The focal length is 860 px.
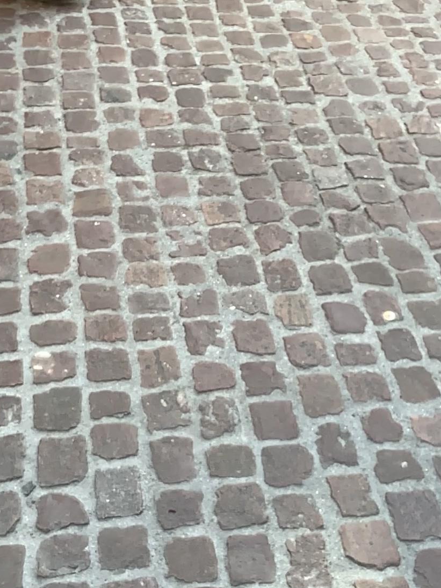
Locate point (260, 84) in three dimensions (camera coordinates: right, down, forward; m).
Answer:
(0.12, -0.63, 2.61)

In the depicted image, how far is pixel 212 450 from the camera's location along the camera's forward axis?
165 cm

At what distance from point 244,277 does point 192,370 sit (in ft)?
1.02

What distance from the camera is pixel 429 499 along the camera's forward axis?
5.25 ft

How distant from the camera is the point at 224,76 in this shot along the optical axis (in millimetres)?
2631

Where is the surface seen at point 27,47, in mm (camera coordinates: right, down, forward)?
(-584, -743, 2644)

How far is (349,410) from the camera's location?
5.72ft

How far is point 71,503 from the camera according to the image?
5.10ft

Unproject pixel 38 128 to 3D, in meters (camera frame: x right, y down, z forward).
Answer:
(-0.49, -0.45, 2.35)

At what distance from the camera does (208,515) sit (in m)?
1.55

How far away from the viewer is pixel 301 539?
1524 mm

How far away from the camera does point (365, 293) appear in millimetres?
1993

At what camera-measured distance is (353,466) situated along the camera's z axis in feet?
5.40

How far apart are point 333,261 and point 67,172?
0.72 m
